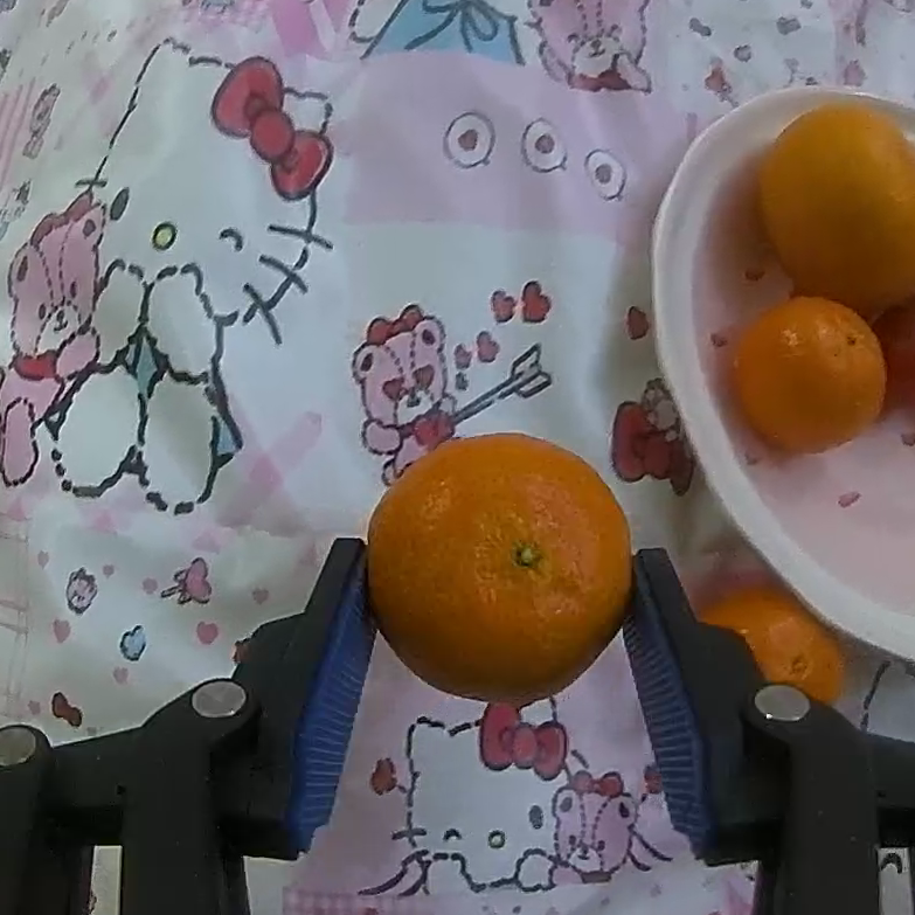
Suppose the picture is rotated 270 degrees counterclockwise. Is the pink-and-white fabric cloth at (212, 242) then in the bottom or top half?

Top.

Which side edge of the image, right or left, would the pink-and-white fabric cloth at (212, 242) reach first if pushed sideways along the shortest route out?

Left.

